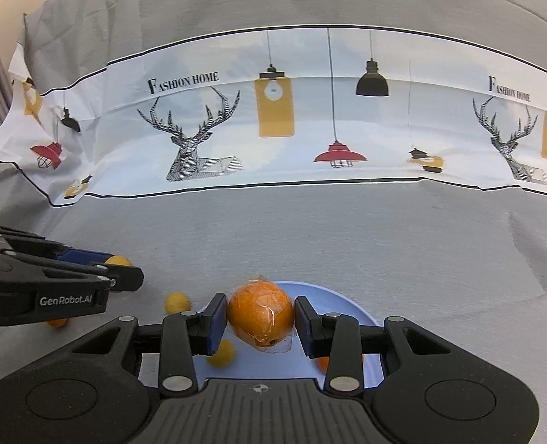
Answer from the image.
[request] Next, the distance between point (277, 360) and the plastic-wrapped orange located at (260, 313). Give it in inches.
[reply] 4.9 in.
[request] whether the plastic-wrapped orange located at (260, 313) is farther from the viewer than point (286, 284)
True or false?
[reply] False.
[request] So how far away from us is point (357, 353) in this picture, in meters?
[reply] 0.070 m.
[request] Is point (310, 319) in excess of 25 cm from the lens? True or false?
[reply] False.
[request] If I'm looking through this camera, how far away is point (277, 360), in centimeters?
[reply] 22.4 cm.
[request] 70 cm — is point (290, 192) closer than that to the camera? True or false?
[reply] True.
